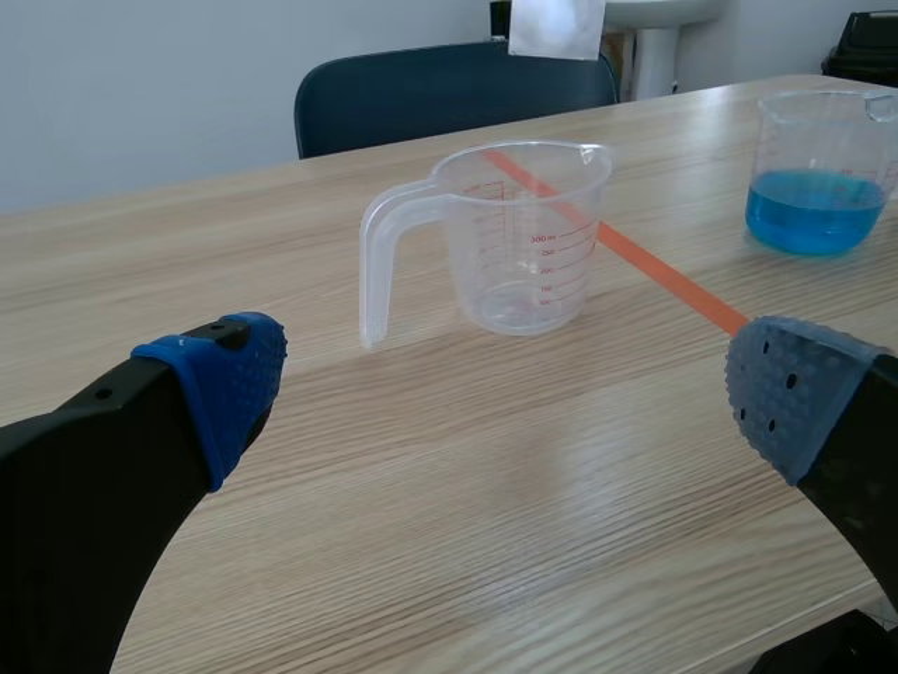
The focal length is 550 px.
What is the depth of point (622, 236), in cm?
41.1
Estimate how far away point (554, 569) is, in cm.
20.0
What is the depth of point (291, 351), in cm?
32.3
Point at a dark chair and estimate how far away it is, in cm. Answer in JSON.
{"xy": [449, 87], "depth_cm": 74.6}
